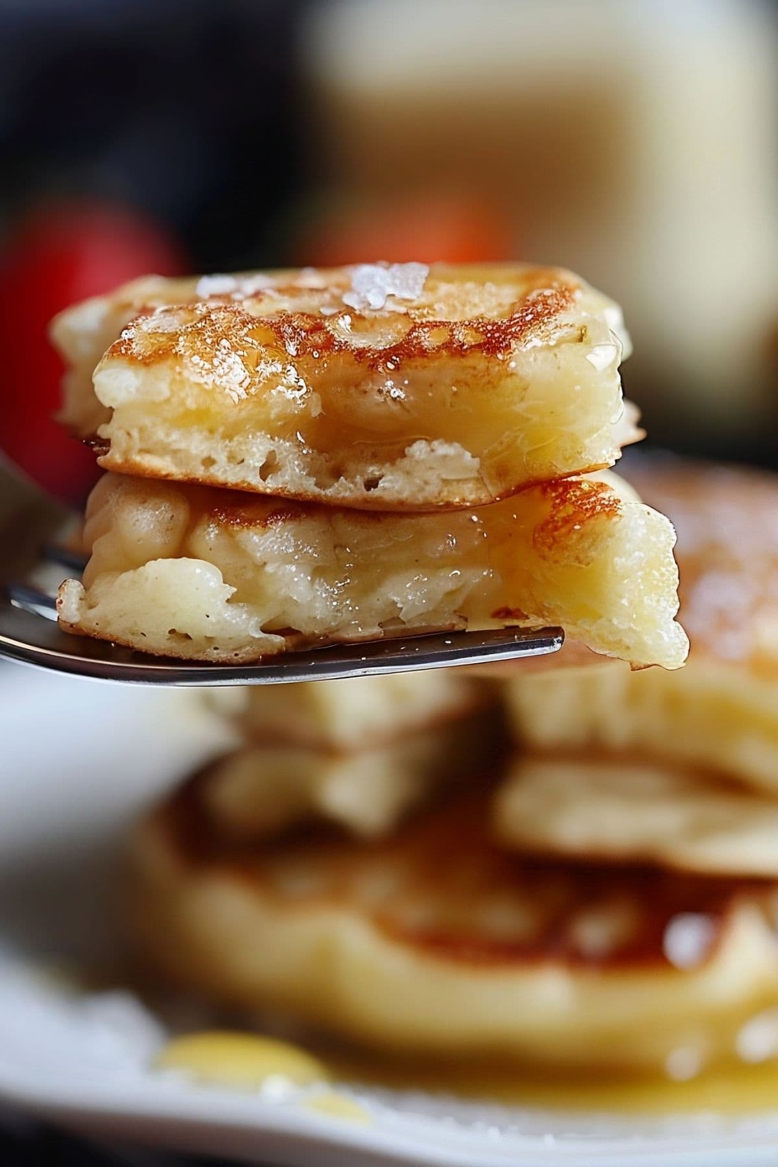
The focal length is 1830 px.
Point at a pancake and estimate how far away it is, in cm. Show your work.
Position in the image: (371, 573)
Edges: (68, 583), (674, 573)
Apparent span = √((674 - 68)² + (583 - 573)²) = 606 px
Actual span ≈ 5.4 cm
Distance from the camera = focal length × actual span / apparent span = 1830 × 5.4 / 606 = 16.3 cm
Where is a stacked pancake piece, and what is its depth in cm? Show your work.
Position in the image: (360, 465)
Edges: (67, 423), (668, 525)
Apparent span = √((668 - 67)² + (525 - 423)²) = 610 px
Actual span ≈ 5.4 cm
Distance from the camera = focal length × actual span / apparent span = 1830 × 5.4 / 610 = 16.2 cm
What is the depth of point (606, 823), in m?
0.215
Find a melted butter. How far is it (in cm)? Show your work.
Position in the image: (240, 1060)
Edges: (160, 1053), (325, 1067)
Apparent span = √((325 - 160)² + (1067 - 1053)²) = 166 px
Actual span ≈ 1.9 cm
Distance from the camera = focal length × actual span / apparent span = 1830 × 1.9 / 166 = 20.9 cm
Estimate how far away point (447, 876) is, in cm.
22.3
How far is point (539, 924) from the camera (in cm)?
21.6
